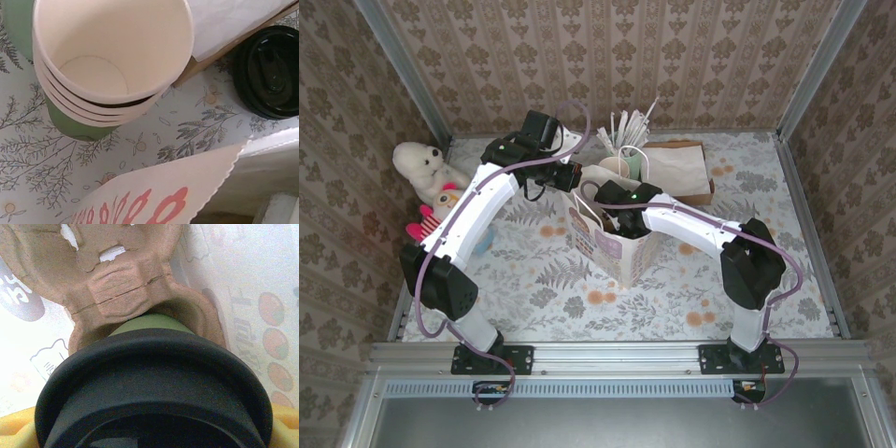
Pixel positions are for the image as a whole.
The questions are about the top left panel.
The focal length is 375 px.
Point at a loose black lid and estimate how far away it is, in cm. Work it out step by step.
Location: (279, 70)
Opposite edges: (263, 29), (292, 117)
Size in the image = √((292 - 263)² + (117 - 29)²) = 93 px
True size ≈ 8.9 cm
Distance = focal length × true size / size in the image = 375 × 8.9 / 93 = 35.9 cm
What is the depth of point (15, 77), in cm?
34.5
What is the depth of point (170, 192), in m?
0.086
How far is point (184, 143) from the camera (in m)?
0.363
